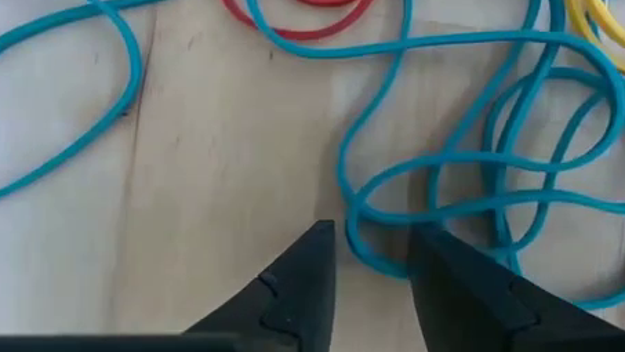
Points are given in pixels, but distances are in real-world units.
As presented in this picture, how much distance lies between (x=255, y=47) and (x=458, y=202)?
0.062 m

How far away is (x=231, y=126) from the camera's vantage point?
111 millimetres

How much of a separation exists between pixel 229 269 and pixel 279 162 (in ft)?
0.097

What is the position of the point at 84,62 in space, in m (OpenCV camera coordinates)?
(-0.056, -0.028, 0.113)

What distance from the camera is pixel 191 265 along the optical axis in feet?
0.375

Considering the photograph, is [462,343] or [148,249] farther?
[148,249]

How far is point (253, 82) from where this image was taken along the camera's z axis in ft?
0.362

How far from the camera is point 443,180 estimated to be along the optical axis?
0.109 meters

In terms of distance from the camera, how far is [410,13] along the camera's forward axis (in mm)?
106

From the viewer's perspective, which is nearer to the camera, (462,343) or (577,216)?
(462,343)

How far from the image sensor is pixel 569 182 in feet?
0.350

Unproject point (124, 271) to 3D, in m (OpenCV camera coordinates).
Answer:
(-0.047, 0.024, 0.115)

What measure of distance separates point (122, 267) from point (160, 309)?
14mm

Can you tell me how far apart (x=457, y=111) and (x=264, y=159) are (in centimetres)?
4.8

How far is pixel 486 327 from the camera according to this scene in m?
0.066

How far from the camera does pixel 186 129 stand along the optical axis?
4.41 inches
